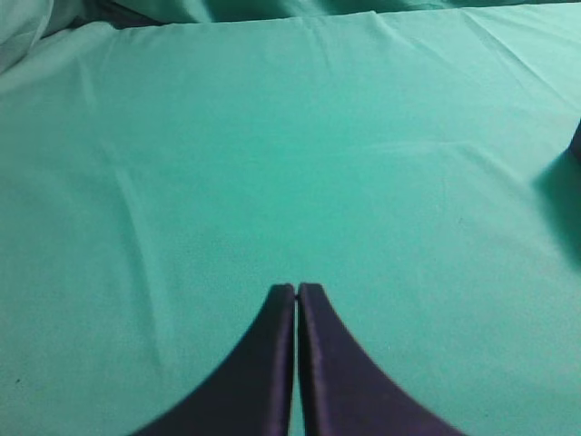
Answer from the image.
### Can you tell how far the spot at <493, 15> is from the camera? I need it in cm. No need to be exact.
59

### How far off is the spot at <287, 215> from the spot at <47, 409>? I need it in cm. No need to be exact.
19

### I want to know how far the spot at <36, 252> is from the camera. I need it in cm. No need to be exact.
32

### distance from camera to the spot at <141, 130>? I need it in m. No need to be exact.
0.43

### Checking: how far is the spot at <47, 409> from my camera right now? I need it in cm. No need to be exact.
24

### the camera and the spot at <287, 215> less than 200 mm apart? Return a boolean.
False

